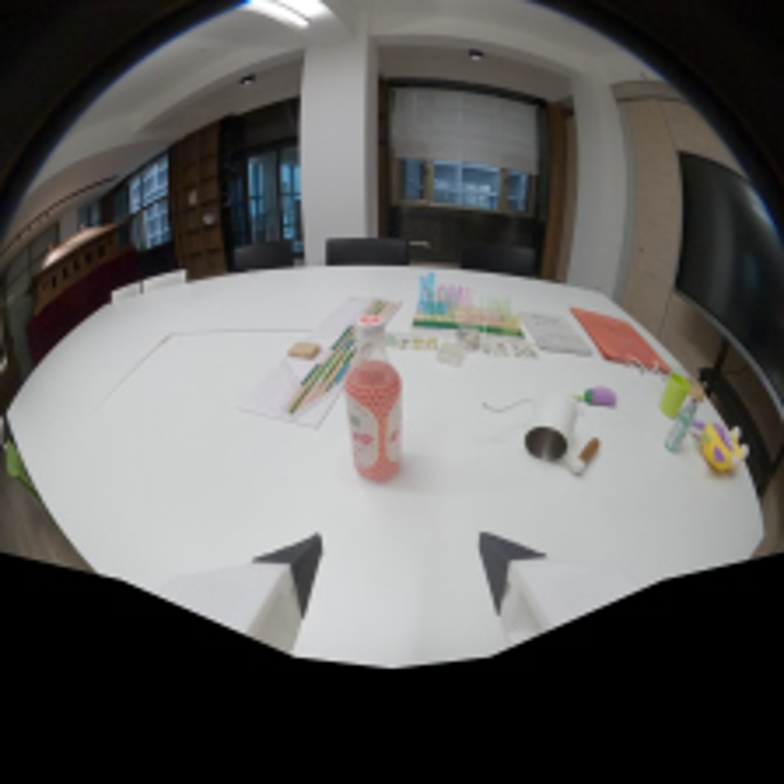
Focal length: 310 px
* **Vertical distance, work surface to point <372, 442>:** 8.2 cm
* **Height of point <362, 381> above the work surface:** 16.0 cm
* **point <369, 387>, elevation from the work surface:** 15.6 cm
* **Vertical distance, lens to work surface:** 34.2 cm
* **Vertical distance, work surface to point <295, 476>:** 0.0 cm
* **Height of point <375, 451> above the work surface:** 6.6 cm
